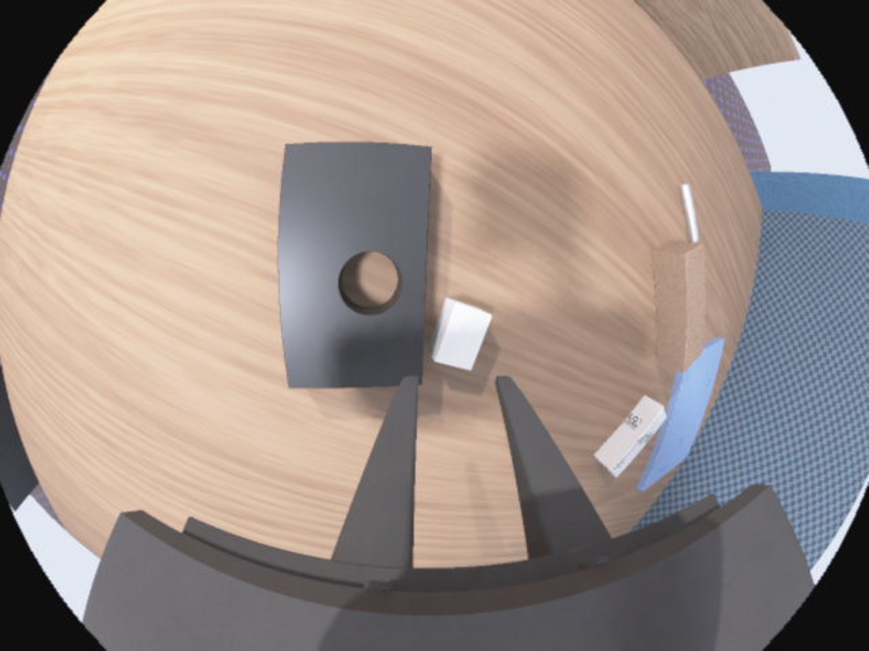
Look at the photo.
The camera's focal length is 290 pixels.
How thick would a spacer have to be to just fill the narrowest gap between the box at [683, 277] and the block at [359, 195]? 186 mm.
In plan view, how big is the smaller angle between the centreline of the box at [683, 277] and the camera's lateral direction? 71°.
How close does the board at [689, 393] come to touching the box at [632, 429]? 50 mm.
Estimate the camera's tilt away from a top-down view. 20°.
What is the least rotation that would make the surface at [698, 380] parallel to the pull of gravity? 90°.
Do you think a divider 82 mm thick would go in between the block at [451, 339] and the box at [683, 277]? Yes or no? Yes.
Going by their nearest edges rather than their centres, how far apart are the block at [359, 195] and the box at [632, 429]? 197 mm.
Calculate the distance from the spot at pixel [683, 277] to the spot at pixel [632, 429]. 142 mm.
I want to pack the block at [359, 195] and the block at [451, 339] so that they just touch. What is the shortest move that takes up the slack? 6 mm.
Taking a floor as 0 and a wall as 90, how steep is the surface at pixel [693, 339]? 1°.
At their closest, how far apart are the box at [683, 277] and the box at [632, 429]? 35 mm.
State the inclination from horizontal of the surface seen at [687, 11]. 90°.
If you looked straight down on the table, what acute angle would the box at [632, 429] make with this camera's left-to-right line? 43°.
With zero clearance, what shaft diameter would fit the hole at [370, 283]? 28 mm.
